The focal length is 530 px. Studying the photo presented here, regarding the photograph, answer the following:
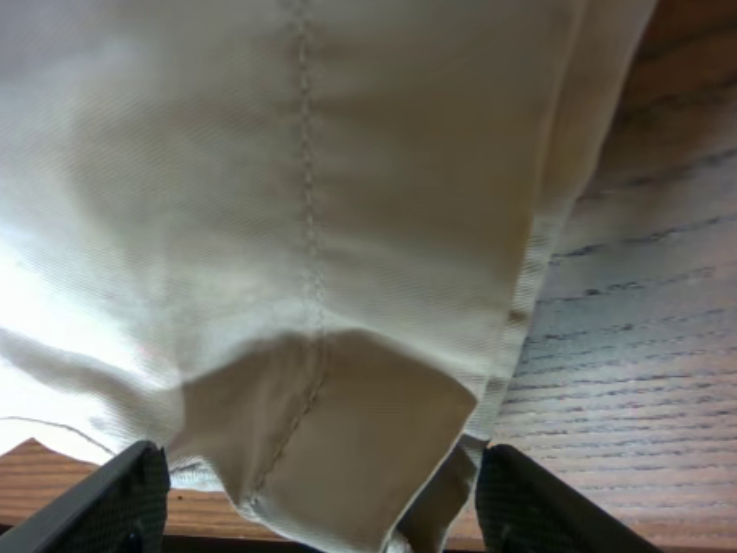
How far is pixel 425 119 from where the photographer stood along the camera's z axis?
6.3cm

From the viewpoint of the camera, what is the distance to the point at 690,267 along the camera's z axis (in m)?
0.074

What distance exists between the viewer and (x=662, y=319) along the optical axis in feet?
0.267

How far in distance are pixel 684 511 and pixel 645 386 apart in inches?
1.93

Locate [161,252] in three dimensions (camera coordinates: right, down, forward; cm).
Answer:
(-3.3, -0.4, 8.2)

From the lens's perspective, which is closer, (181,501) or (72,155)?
(72,155)

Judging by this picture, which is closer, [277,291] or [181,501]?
[277,291]

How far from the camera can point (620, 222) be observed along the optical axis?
0.070 meters

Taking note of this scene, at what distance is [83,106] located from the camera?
2.59 inches

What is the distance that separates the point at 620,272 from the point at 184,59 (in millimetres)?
64

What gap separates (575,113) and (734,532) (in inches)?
4.49

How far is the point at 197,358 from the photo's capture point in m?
0.101

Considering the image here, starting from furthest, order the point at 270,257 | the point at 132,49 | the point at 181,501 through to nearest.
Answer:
the point at 181,501 → the point at 270,257 → the point at 132,49

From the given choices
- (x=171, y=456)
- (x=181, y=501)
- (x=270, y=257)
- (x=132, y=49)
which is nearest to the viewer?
(x=132, y=49)

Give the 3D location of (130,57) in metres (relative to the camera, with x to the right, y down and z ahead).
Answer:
(-0.028, -0.026, 0.060)

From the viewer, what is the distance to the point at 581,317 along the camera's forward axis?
83 mm

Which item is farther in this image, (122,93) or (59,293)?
(59,293)

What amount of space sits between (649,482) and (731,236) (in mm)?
67

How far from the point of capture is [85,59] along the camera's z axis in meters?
0.061

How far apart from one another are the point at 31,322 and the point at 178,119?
0.210 feet

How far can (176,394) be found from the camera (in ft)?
0.358

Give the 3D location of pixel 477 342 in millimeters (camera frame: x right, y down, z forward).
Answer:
(17, 11, 87)
